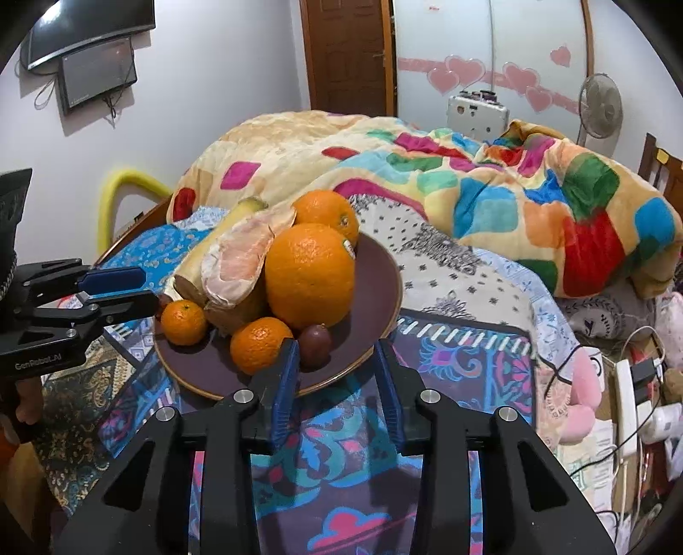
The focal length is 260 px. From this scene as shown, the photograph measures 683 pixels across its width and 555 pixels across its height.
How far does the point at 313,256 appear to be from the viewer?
0.138 m

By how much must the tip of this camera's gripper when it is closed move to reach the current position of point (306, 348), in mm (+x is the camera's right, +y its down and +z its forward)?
(-16, -2, 9)

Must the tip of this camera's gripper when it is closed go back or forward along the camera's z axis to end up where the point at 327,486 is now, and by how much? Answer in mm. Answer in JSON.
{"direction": "back", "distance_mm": 24}

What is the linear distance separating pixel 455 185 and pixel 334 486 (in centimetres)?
44.8

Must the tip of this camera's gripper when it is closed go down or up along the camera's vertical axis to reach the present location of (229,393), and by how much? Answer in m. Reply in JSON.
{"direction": "down", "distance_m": 0.024}

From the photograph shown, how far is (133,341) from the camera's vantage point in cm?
18.1

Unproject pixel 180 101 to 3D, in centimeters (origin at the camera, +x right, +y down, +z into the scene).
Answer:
(-87.8, -103.8, 105.3)

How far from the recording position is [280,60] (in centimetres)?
170.9

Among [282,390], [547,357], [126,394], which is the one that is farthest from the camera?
[547,357]

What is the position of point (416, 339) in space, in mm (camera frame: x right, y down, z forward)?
(56, 38, 169)

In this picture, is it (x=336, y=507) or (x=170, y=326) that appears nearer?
(x=336, y=507)

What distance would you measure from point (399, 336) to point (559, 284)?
35.0 centimetres

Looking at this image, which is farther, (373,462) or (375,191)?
(375,191)

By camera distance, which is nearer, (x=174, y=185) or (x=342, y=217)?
(x=342, y=217)

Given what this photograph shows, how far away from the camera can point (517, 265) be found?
0.326 meters

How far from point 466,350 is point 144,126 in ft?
5.073

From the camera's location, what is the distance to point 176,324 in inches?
6.04

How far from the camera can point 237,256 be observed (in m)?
0.149

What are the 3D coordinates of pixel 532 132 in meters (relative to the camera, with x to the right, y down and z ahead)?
(0.667, -0.505, 0.583)

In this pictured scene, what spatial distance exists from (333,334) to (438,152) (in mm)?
742

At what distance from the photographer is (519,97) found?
3.598 feet

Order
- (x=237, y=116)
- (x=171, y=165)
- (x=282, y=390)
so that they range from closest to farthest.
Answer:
1. (x=282, y=390)
2. (x=171, y=165)
3. (x=237, y=116)

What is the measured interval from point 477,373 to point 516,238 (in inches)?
11.85

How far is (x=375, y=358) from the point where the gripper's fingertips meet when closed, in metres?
0.026

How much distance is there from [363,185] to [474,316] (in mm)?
265

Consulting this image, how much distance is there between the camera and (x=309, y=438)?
0.413ft

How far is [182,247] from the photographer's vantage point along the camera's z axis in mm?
286
